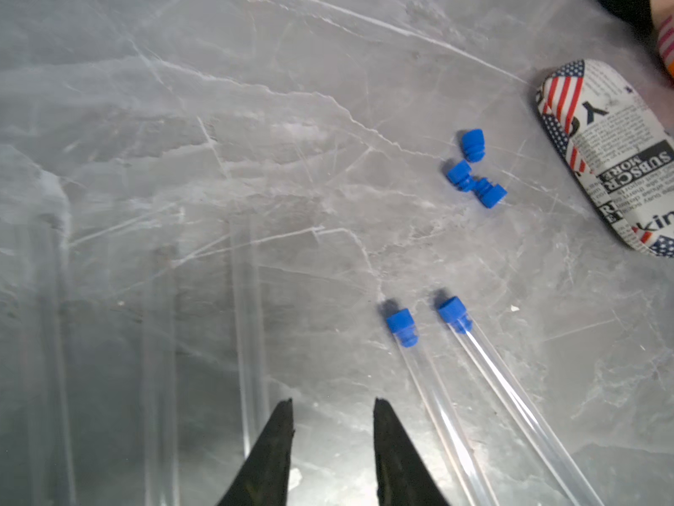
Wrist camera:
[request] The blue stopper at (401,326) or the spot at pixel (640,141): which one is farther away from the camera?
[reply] The spot at pixel (640,141).
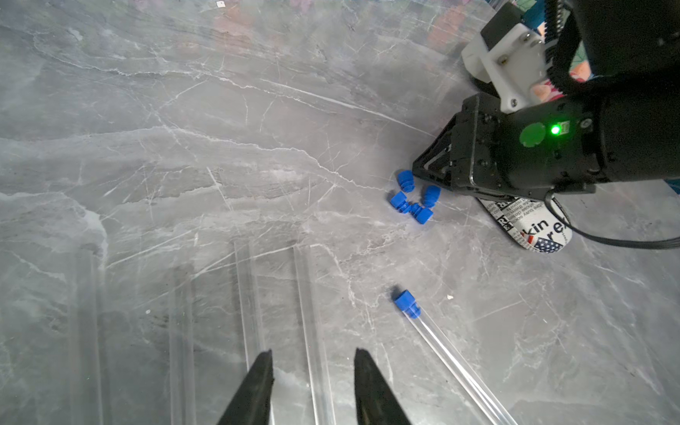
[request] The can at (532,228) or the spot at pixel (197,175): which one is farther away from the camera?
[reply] The can at (532,228).
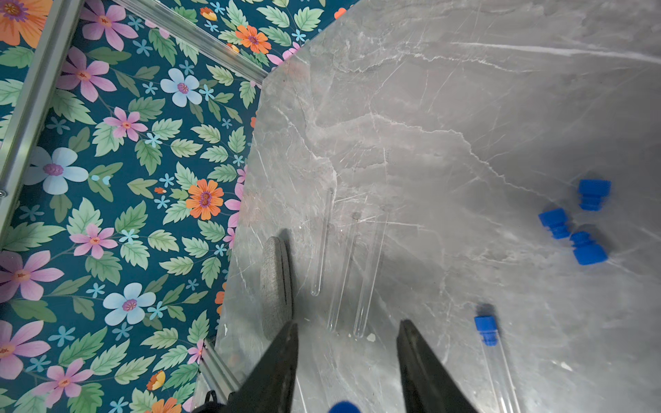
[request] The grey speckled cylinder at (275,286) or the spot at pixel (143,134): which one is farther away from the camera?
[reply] The spot at pixel (143,134).
